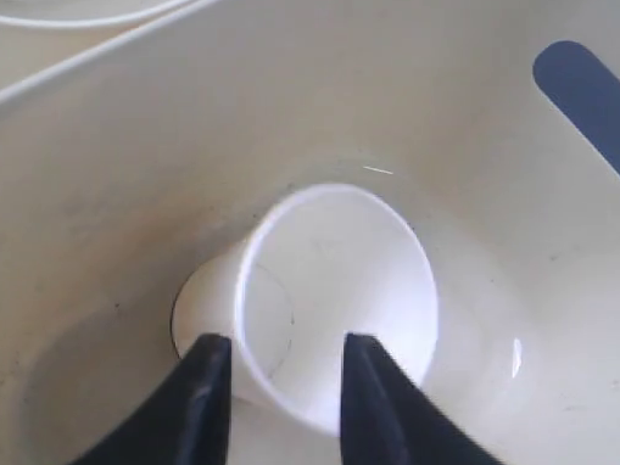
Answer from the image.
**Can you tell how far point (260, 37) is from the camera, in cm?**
about 16.4 centimeters

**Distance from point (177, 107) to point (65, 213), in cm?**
about 4.3 centimeters

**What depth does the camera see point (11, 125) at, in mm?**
about 121 millimeters

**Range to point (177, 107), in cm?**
about 16.3 centimeters

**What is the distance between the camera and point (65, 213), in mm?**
about 166 millimeters

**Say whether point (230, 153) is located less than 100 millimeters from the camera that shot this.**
no

